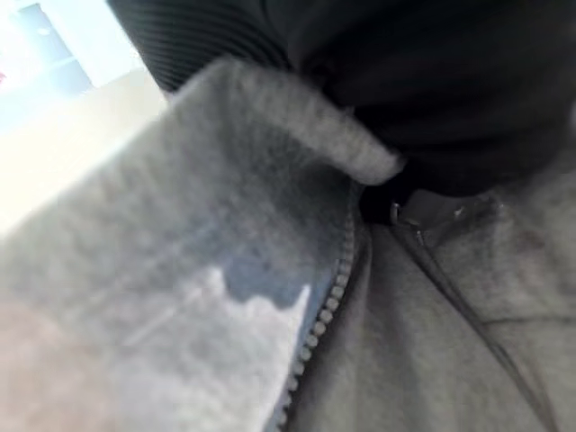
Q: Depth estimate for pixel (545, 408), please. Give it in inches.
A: 2.9 inches.
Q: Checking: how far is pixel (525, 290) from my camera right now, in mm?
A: 83 millimeters.
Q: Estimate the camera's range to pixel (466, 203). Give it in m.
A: 0.090 meters.
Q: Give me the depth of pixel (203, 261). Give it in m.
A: 0.065 meters.
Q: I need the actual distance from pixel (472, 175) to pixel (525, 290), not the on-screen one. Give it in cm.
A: 4.2 centimeters.
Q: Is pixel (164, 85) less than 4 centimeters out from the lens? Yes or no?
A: No.
